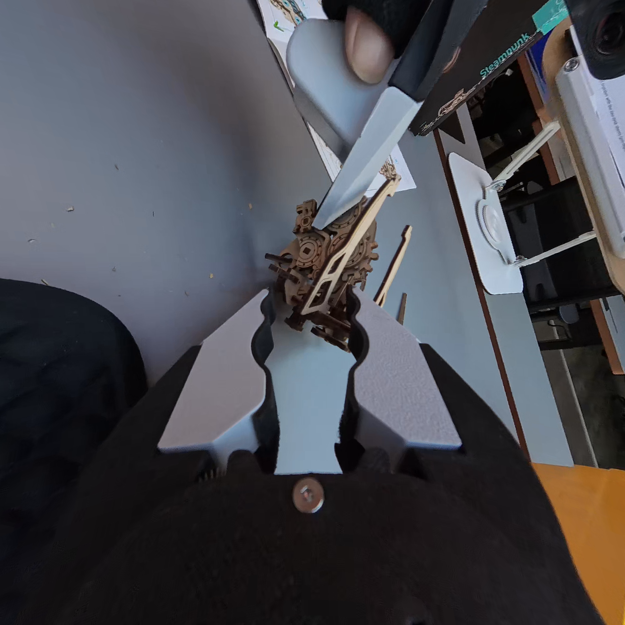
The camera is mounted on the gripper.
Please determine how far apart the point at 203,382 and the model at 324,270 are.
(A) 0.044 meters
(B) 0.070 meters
B
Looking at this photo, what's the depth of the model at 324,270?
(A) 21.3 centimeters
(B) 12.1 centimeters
B
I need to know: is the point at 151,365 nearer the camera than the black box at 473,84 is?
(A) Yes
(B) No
A
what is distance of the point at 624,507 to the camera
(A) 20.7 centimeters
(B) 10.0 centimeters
A
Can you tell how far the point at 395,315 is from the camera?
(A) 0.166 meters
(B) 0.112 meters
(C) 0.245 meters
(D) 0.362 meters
C
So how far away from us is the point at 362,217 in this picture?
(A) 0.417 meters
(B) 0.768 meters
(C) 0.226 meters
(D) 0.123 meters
D
